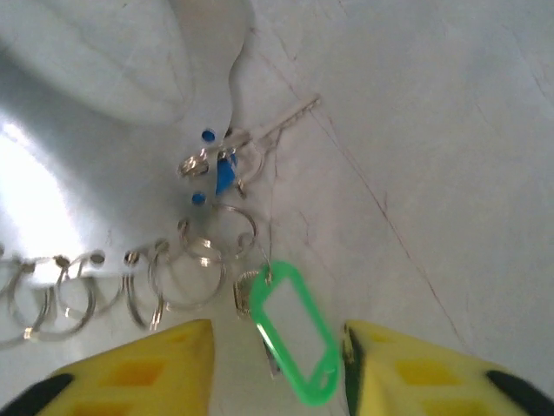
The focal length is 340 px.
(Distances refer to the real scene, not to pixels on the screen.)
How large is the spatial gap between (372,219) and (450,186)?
3.2 cm

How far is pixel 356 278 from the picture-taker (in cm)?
11.6

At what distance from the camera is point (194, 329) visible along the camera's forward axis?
83 millimetres

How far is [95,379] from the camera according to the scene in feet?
0.205

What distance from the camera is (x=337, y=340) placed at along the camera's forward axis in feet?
0.374

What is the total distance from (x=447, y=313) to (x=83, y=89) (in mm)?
142

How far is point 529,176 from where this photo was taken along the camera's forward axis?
0.420 ft

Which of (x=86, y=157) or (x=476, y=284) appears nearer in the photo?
(x=86, y=157)

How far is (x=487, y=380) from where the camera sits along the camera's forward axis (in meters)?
0.061

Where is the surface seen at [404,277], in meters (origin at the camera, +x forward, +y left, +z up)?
(0.119, -0.044, -0.024)

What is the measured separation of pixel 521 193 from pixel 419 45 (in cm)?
6.6

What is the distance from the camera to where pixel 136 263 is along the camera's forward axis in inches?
4.11

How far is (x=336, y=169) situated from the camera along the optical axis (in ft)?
0.380

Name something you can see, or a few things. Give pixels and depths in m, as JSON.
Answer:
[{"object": "blue key", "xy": [224, 173], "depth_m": 0.109}, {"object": "green key", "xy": [294, 334], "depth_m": 0.112}]

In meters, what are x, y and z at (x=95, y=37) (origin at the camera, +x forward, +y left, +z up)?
(0.104, 0.056, 0.053)

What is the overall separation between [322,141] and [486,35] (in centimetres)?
7.6

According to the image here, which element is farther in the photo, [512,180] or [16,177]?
[512,180]
